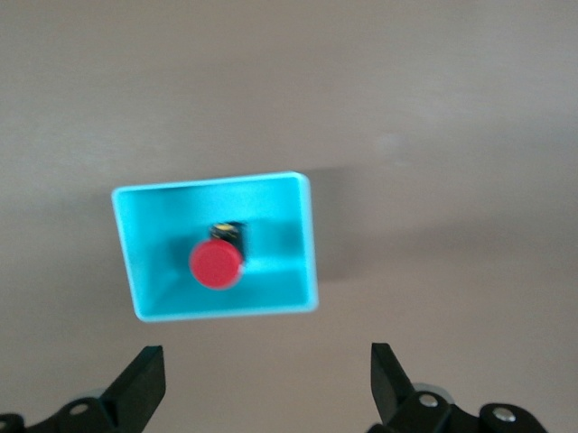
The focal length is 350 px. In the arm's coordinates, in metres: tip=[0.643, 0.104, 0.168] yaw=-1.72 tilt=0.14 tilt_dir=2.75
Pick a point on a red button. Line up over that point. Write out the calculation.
Red button: at (215, 262)
Spot straight below the gripper: (286, 245)
Gap right in the image ≈ -0.048 m
Gap up in the image ≈ 0.012 m (measured in the arm's xy plane; from this camera angle, the point appears below the landing spot)
Image right, in the arm's axes = (cos(yaw), sin(yaw)) = (cos(-1.72), sin(-1.72)) = (-0.149, -0.989)
Image up, in the arm's axes = (-sin(yaw), cos(yaw)) = (0.989, -0.149)
Move = gap right × image right + gap up × image up = -0.048 × (-0.149, -0.989) + 0.012 × (0.989, -0.149) = (0.019, 0.046) m
New position = tip + move = (0.643, 0.104) + (0.019, 0.046) = (0.662, 0.150) m
Distance to move = √(0.019² + 0.046²) = 0.050 m
Already lined up (within 0.02 m)? 0.050 ≥ 0.02, so no
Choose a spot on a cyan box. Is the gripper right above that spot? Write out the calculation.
Cyan box: at (163, 218)
Spot straight below the gripper: (286, 245)
Gap right in the image ≈ -0.114 m
Gap up in the image ≈ 0.028 m
Image right, in the arm's axes = (cos(yaw), sin(yaw)) = (cos(-1.72), sin(-1.72)) = (-0.149, -0.989)
Image up, in the arm's axes = (-sin(yaw), cos(yaw)) = (0.989, -0.149)
Move = gap right × image right + gap up × image up = -0.114 × (-0.149, -0.989) + 0.028 × (0.989, -0.149) = (0.045, 0.109) m
New position = tip + move = (0.643, 0.104) + (0.045, 0.109) = (0.688, 0.213) m
Distance to move = √(0.045² + 0.109²) = 0.118 m
Lined up (within 0.02 m)? 0.118 ≥ 0.02, so no
